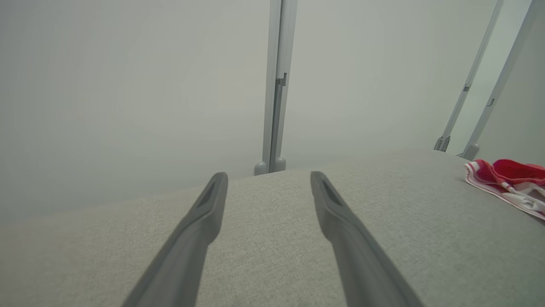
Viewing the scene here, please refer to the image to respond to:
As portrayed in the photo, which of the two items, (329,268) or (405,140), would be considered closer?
(329,268)

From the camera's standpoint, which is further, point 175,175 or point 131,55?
point 175,175

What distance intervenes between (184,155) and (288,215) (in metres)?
0.394

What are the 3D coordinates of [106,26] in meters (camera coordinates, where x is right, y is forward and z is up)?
(-0.309, 0.370, 0.254)

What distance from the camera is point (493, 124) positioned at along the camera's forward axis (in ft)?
2.944

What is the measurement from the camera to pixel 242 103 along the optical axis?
0.559 metres

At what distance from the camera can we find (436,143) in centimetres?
105.3

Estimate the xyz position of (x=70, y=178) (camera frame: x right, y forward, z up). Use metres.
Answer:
(-0.453, 0.450, -0.035)

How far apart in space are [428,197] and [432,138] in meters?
0.918

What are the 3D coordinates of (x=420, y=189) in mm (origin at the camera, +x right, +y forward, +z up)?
(237, 329, -43)

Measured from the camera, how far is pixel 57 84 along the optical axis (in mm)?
373

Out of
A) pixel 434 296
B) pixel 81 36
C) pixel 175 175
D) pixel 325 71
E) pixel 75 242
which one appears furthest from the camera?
pixel 325 71

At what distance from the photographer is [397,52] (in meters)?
0.699

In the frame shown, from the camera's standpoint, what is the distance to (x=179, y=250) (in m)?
0.064

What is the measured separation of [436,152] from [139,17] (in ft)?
2.391

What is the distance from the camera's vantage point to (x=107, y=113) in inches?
17.00

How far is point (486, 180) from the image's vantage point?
1.129ft

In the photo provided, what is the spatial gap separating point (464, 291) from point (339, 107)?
616 millimetres

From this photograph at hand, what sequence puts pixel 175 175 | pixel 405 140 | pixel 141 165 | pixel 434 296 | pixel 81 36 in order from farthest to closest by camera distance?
pixel 405 140 > pixel 175 175 > pixel 141 165 > pixel 81 36 > pixel 434 296

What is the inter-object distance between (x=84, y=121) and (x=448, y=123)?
4.573 feet

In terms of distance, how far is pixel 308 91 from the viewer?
63.6 cm

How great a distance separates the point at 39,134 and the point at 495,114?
5.087 ft

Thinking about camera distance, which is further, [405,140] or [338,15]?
[405,140]
